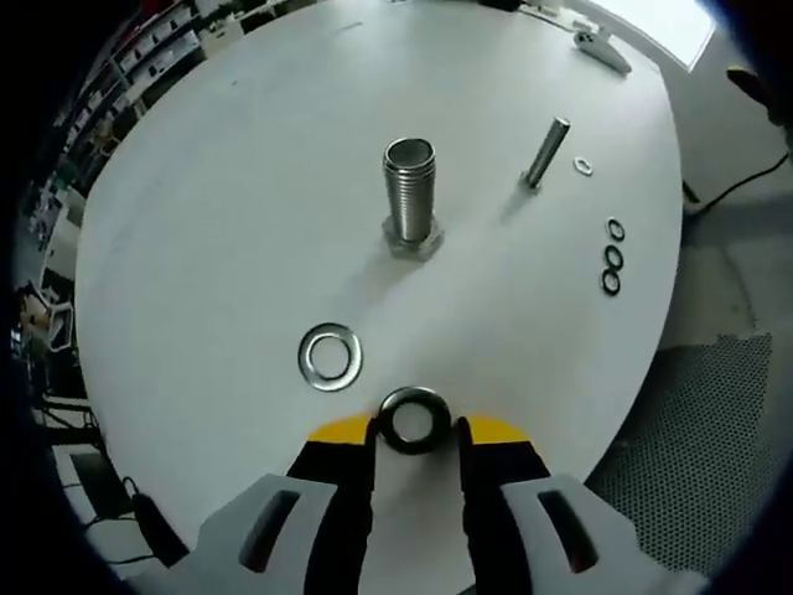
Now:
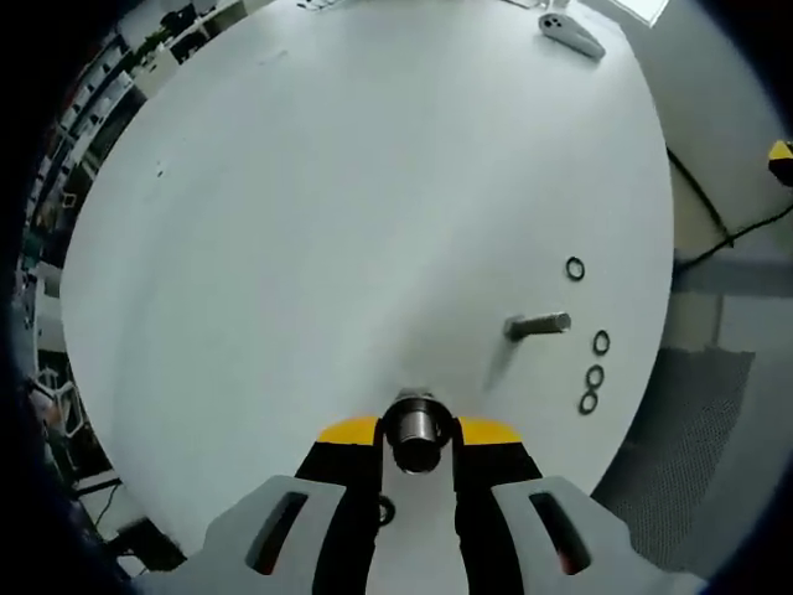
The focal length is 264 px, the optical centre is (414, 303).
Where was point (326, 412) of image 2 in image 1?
[327, 221]
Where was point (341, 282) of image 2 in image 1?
[378, 131]
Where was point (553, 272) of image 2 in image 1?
[562, 161]
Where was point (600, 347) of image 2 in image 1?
[615, 233]
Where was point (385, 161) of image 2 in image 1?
[430, 80]
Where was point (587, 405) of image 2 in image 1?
[610, 285]
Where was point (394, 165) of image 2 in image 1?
[436, 83]
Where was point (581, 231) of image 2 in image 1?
[588, 148]
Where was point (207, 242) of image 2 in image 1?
[267, 114]
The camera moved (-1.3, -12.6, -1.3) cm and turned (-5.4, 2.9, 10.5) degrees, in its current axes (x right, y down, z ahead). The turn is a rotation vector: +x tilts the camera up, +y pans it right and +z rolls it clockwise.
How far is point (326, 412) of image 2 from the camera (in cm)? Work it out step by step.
Same point in image 1: (327, 221)
Lens distortion: too large to triangulate
Estimated depth ≈ 15.7 cm
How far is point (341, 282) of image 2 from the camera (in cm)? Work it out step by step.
Same point in image 1: (378, 131)
Lens distortion: too large to triangulate
Estimated depth ≈ 16.9 cm
